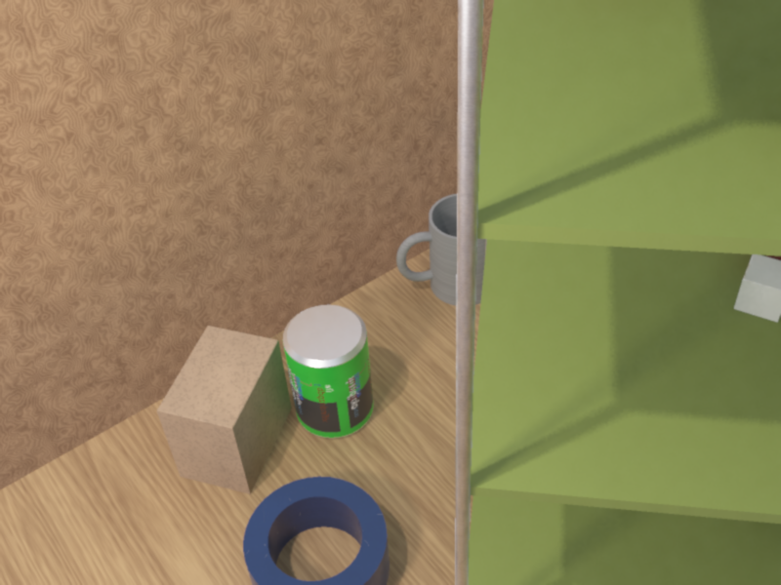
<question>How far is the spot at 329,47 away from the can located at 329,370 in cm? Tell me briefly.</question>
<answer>Just about 39.9 centimeters.</answer>
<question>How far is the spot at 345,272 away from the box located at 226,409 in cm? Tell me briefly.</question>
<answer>Just about 49.6 centimeters.</answer>
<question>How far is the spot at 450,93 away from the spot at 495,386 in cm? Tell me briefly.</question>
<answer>Just about 64.2 centimeters.</answer>
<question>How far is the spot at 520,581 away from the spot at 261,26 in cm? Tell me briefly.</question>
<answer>Just about 58.9 centimeters.</answer>
